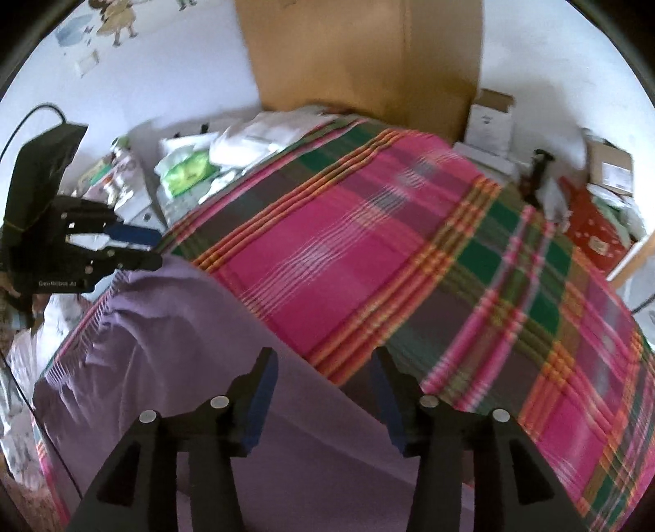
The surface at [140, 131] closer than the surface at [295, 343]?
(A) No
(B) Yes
A
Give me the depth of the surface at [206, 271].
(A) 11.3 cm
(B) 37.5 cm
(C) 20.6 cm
C
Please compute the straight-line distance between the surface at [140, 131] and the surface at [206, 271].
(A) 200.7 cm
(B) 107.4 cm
B
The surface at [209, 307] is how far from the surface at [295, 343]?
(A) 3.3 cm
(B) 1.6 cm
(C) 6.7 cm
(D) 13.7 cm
C
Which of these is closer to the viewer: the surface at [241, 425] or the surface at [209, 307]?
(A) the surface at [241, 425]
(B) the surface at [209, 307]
A
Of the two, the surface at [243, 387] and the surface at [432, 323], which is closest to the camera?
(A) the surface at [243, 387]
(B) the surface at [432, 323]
A
